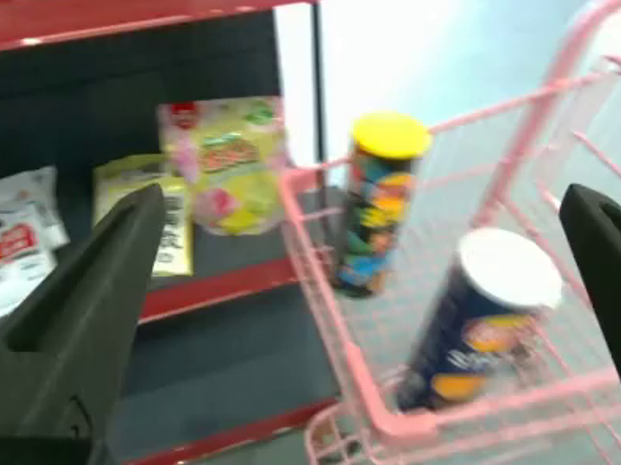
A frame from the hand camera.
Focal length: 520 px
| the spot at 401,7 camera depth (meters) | 2.43 |
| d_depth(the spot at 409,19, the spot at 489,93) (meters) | 0.35 |
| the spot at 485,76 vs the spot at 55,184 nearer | spot at 55,184 |
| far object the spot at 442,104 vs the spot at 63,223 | spot at 442,104 |
